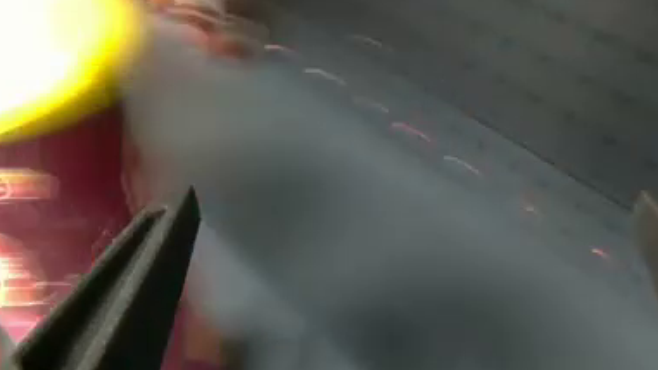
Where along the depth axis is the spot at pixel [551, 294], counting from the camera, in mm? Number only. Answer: 332
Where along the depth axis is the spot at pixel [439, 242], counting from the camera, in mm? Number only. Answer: 370
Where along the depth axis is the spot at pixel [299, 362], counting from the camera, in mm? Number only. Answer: 308
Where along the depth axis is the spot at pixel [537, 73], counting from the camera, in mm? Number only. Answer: 360
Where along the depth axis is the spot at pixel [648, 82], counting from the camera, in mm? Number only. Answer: 307
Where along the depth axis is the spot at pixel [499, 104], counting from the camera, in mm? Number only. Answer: 400
